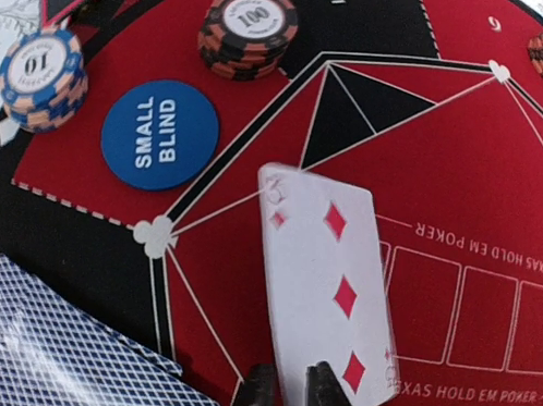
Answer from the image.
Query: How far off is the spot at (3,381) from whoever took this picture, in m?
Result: The depth is 0.108 m.
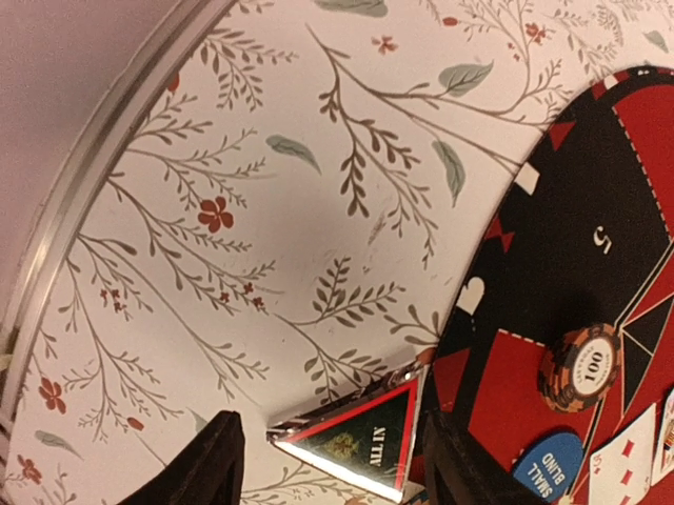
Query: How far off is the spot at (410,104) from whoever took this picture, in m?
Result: The depth is 0.139 m.
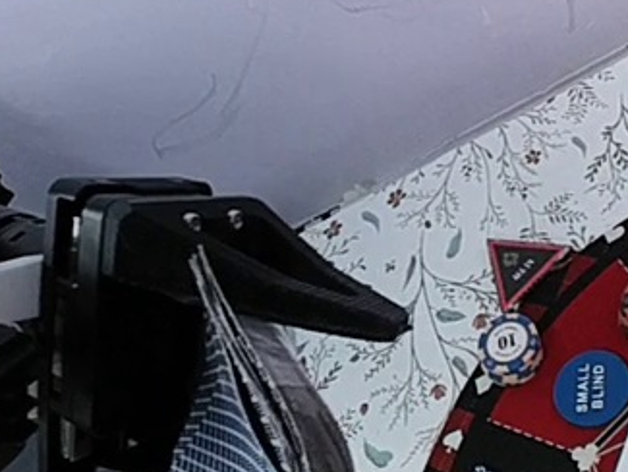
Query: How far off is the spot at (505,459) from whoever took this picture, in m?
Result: The depth is 0.372 m.
